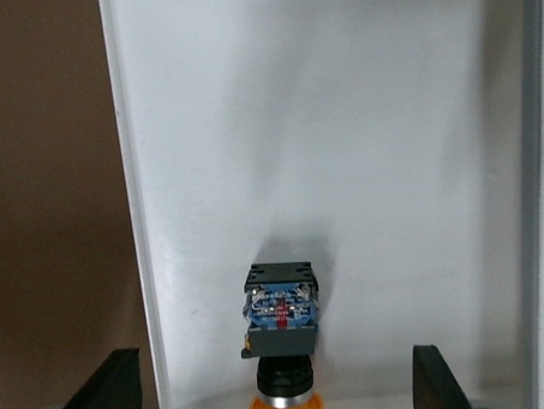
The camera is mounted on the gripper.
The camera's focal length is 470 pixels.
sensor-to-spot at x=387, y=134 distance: 9.1in.
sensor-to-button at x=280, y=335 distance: 8.7in.
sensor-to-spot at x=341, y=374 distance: 10.4in.
